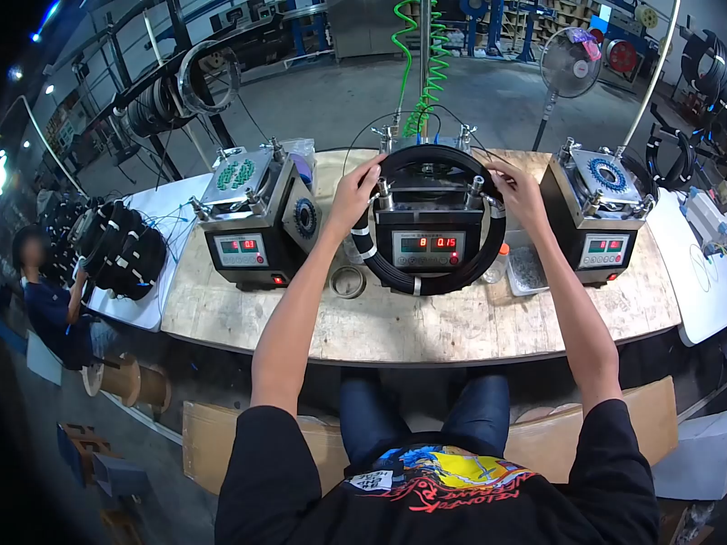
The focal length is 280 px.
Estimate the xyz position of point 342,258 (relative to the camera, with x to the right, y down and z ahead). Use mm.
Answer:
(-59, -38, 769)

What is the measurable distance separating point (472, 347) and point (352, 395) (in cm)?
33.4

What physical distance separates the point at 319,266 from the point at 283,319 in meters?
0.101

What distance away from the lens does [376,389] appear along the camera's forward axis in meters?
0.700

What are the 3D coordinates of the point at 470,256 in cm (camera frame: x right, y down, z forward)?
(22.2, -3.3, 55.4)

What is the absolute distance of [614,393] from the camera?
0.222 m

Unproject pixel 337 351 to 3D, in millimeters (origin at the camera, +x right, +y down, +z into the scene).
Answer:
(-66, 190, 655)

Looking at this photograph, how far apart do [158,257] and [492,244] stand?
118.4 centimetres

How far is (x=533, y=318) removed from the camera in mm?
594

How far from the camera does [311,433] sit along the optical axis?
0.707 meters

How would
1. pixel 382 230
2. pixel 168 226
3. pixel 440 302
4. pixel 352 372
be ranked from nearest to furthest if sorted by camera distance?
1. pixel 382 230
2. pixel 440 302
3. pixel 352 372
4. pixel 168 226

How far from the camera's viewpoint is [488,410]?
58.3 centimetres

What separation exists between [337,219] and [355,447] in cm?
51.8

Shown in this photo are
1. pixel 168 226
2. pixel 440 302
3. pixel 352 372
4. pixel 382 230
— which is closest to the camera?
pixel 382 230

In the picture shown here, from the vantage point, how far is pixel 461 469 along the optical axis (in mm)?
313

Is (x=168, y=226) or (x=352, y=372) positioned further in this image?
(x=168, y=226)

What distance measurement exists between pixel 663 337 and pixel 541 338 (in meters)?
1.441

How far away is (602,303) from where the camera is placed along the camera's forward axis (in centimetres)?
55.3

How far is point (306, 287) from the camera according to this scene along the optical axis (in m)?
0.415

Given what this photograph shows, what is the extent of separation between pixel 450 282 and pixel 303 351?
33.3 cm

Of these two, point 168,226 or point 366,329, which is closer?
point 366,329

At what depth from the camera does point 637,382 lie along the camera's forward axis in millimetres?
1073
